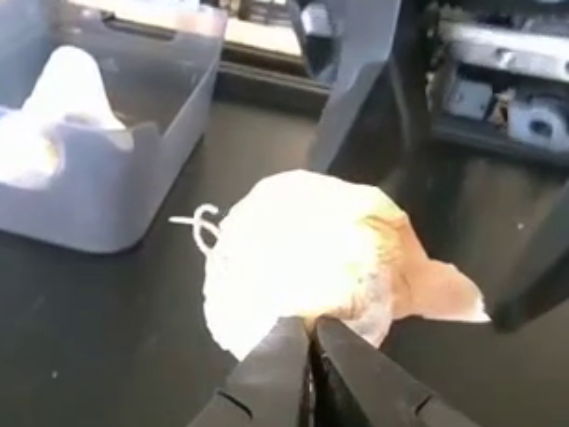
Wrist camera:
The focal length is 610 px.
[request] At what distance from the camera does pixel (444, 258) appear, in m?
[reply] 0.371 m
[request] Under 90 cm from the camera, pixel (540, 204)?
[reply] Yep
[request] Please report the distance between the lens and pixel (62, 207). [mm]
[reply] 300 mm
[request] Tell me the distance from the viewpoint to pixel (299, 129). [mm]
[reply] 473 mm
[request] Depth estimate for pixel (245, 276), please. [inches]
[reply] 5.0 in
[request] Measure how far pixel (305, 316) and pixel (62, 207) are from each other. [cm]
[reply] 21.8 cm
